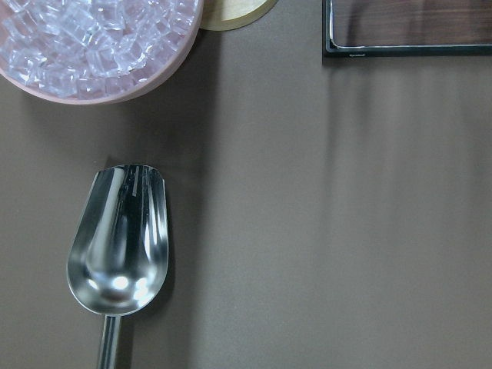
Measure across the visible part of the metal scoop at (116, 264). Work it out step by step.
Real size ≈ 9.8 cm
Edge pixels: (71, 249), (165, 281)
Size in the image = sqrt((165 - 71)^2 + (281 - 249)^2) = 99 px
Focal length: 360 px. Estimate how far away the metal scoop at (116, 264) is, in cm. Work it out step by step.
Distance = focal length * real size / size in the image = 360 * 9.8 / 99 = 35.6 cm
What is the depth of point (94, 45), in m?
0.31
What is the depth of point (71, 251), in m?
0.35
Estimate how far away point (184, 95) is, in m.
0.38
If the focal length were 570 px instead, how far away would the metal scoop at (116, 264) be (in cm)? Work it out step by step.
Distance = focal length * real size / size in the image = 570 * 9.8 / 99 = 56.4 cm
